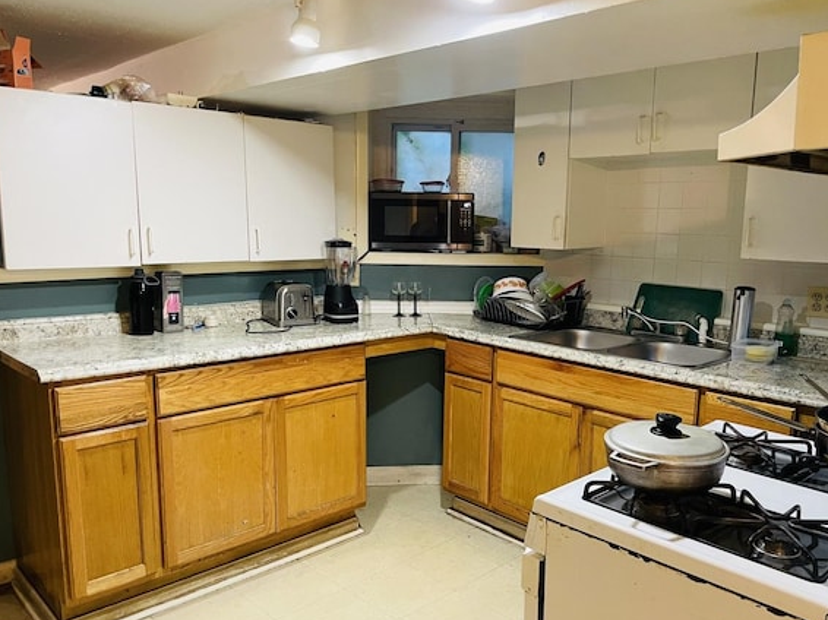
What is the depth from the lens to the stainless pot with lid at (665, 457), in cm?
120.1
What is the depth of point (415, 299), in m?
3.558
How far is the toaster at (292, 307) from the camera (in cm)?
309.2
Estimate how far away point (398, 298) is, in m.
3.564
